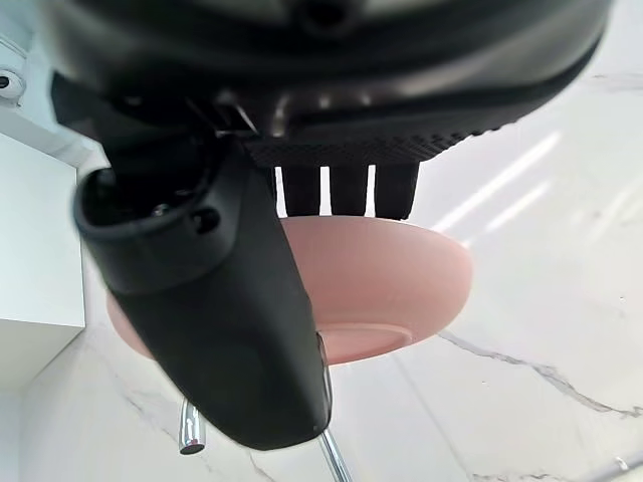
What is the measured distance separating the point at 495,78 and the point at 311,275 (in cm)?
6.3

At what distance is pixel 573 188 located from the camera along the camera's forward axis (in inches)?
17.06

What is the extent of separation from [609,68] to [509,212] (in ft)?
0.91

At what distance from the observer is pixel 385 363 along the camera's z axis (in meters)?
0.48

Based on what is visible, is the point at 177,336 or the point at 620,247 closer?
the point at 177,336

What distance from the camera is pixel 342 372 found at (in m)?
0.51

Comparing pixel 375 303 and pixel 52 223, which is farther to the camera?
pixel 52 223

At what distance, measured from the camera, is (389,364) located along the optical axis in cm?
47.6

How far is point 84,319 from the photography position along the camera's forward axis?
0.93 metres

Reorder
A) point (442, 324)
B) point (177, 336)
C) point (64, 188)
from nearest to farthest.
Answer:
point (177, 336), point (442, 324), point (64, 188)

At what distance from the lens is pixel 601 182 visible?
0.42 meters

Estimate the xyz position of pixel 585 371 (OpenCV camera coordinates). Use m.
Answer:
(0.319, 0.155, 0.366)

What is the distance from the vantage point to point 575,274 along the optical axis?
0.40 metres

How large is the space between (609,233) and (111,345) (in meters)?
1.10

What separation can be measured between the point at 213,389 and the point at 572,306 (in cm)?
48.0

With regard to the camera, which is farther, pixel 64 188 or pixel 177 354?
pixel 64 188

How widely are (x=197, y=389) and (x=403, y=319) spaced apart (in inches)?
2.45

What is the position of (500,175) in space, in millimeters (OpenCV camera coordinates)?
(284, -113, 488)

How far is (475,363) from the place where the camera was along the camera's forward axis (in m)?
0.42

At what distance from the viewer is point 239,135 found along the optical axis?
0.189ft

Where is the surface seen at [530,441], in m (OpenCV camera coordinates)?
(0.254, 0.242, 0.369)

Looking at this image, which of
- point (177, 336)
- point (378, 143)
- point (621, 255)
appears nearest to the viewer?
point (177, 336)

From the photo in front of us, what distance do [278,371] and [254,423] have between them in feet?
0.05
